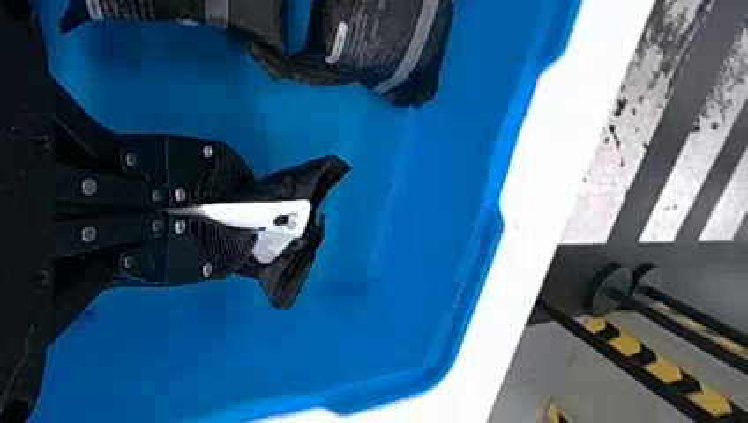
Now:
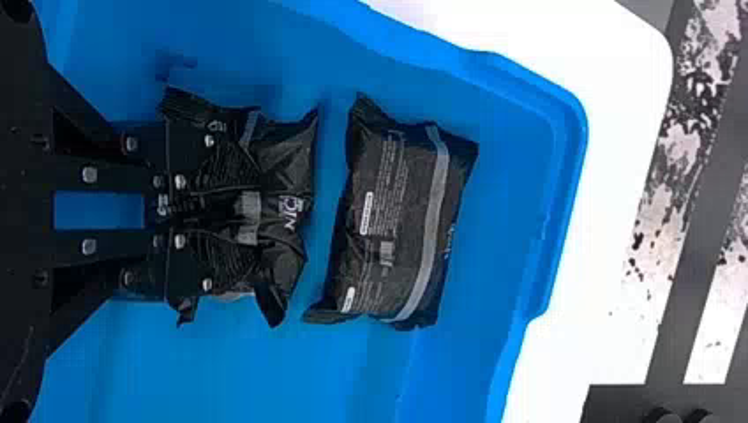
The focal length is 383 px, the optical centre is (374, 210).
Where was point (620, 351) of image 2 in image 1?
[588, 215]
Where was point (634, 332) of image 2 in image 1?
[603, 197]
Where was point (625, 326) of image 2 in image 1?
[596, 192]
